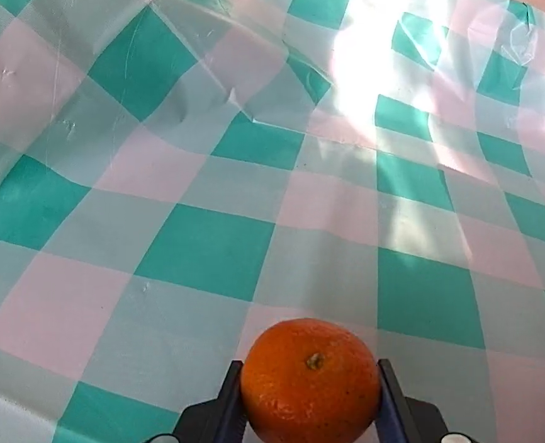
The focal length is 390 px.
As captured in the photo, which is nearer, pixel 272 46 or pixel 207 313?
pixel 207 313

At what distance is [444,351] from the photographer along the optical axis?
6.08 inches

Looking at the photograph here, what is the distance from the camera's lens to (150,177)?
23.0 cm

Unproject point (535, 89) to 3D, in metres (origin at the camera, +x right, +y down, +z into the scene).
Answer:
(0.302, -0.169, 0.364)

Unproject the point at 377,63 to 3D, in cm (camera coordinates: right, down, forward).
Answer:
(10.4, -16.6, 36.8)

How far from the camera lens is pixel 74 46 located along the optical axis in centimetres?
17.9

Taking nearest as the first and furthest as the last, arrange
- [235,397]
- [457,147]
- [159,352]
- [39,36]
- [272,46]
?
1. [235,397]
2. [159,352]
3. [39,36]
4. [272,46]
5. [457,147]

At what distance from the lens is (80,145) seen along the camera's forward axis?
213 mm

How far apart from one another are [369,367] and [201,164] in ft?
0.60

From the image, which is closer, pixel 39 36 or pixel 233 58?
pixel 39 36

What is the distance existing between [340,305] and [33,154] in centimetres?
18.9

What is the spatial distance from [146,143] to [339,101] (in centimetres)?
18.8

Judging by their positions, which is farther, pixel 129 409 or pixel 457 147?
pixel 457 147

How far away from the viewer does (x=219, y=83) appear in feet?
0.87

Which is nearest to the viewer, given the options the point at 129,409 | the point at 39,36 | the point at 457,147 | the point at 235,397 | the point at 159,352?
the point at 235,397

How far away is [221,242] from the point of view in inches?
7.58

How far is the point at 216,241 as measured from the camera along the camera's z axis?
0.631ft

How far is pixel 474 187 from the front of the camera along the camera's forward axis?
0.913 ft

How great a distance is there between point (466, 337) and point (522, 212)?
0.16 metres

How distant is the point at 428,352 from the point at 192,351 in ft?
0.33

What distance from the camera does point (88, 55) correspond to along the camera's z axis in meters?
0.19

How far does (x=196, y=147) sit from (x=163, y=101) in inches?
1.58

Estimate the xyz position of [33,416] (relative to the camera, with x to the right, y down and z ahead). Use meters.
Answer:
(-0.091, 0.067, 0.110)
